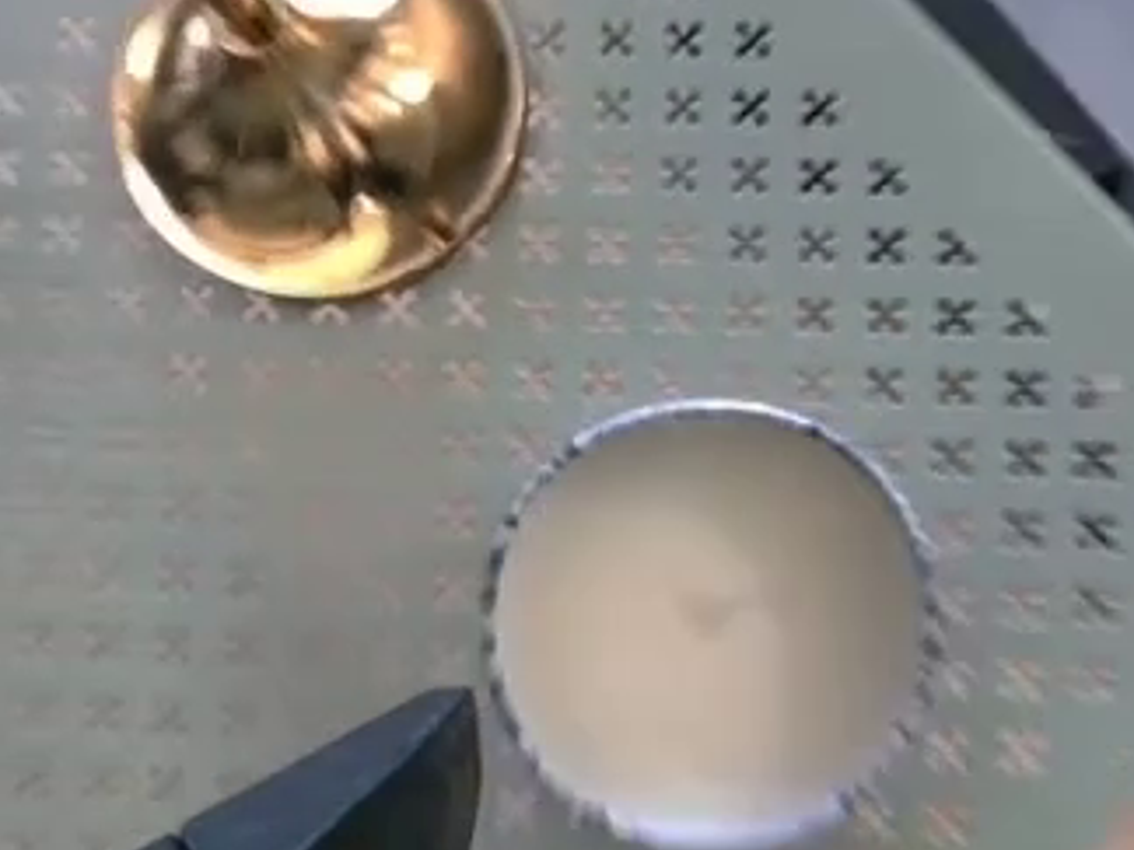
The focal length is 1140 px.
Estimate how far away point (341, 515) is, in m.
0.185
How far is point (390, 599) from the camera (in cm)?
18.4
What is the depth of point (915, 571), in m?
0.152
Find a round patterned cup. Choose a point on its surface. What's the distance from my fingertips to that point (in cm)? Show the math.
Where the fingertips would meet: pixel (849, 731), depth ≈ 10.9 cm
Round patterned cup: pixel (708, 592), depth ≈ 15.3 cm
Forward = object depth - fingertip depth = 15.3 - 10.9 = 4.4 cm
Right of the fingertips ≈ -1.5 cm
Down from the fingertips ≈ -1.1 cm
Straight-line distance = √(forward² + right² + down²) = √(4.4² + (-1.5)² + (-1.1)²) = 4.8 cm
